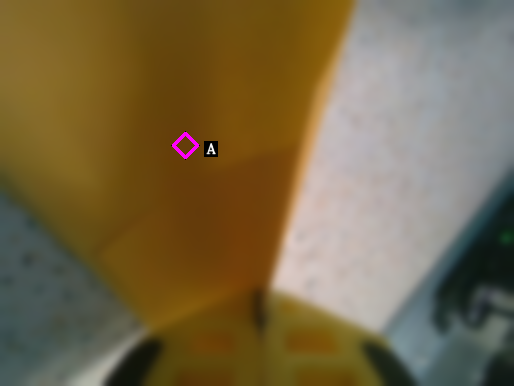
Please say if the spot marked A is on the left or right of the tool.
left

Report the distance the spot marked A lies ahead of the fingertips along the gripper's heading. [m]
roughly 0.010 metres

